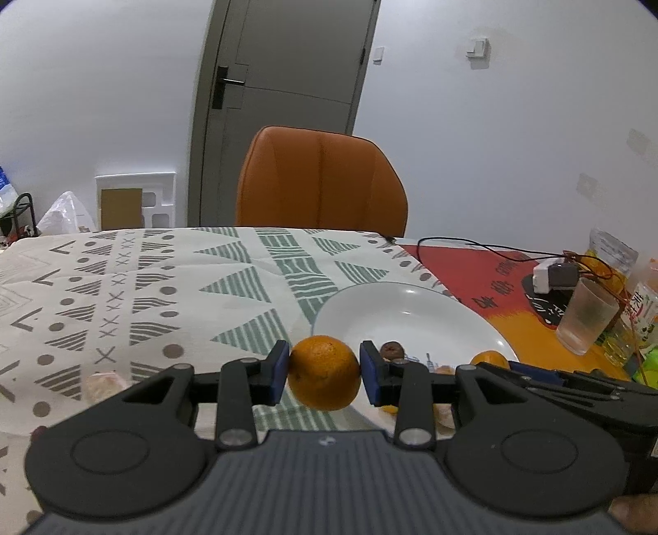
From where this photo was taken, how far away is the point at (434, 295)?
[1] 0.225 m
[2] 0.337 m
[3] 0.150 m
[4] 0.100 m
2
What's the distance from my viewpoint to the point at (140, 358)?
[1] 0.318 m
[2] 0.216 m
2
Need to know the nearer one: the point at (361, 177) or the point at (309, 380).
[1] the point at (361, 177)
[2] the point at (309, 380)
2
